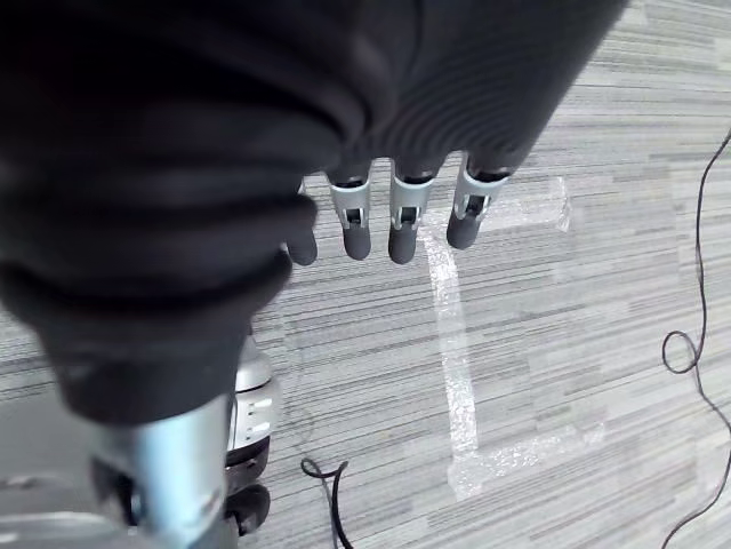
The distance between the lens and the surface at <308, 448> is 66 cm.
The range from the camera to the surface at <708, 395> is 94 cm.
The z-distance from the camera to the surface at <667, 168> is 89 cm.
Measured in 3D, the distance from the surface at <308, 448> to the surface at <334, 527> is 16 cm.
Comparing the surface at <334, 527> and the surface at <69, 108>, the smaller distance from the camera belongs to the surface at <69, 108>.
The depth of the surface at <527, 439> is 79 cm.
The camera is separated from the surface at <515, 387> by 78 cm.
